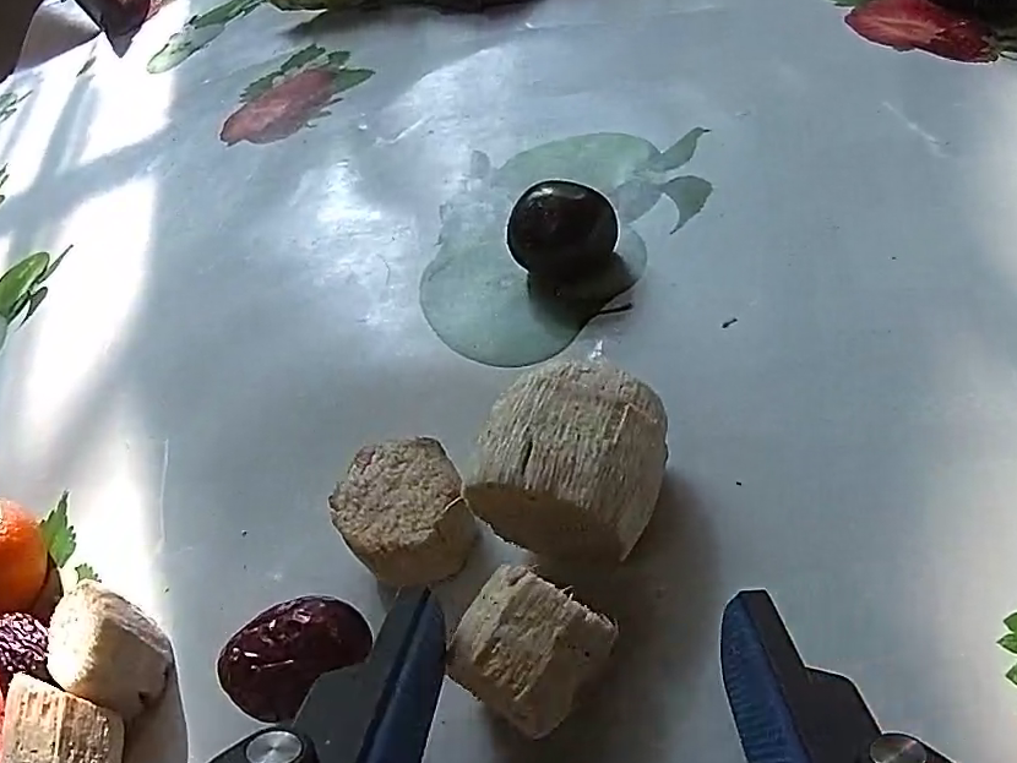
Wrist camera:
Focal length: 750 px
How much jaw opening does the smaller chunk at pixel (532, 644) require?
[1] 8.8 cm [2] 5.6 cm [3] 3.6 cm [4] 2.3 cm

4

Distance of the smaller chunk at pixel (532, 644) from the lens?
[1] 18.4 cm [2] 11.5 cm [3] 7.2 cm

2

